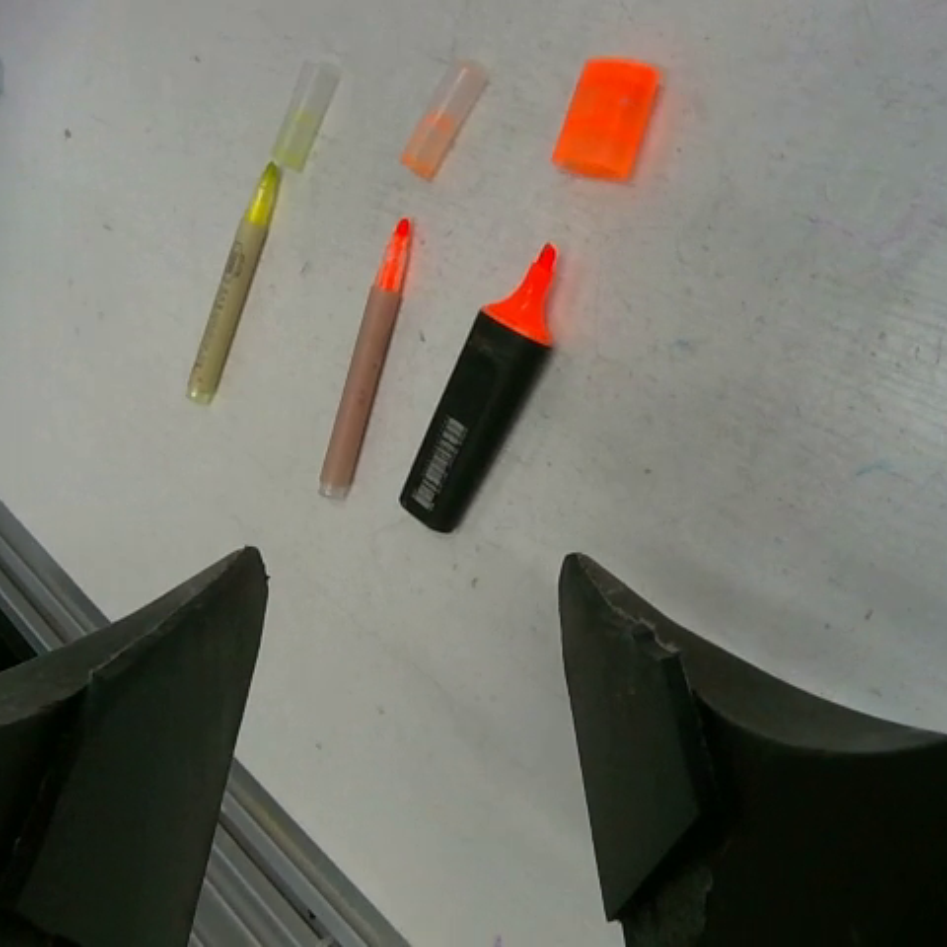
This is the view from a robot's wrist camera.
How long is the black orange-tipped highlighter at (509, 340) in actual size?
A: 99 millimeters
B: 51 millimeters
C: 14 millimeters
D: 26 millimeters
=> A
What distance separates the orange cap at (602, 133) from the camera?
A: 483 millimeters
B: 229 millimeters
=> B
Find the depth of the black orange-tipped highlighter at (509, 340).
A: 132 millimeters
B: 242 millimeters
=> B
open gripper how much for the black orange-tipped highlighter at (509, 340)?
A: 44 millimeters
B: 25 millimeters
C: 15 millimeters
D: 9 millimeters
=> B
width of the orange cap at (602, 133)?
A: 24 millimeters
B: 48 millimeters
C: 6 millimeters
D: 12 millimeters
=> A
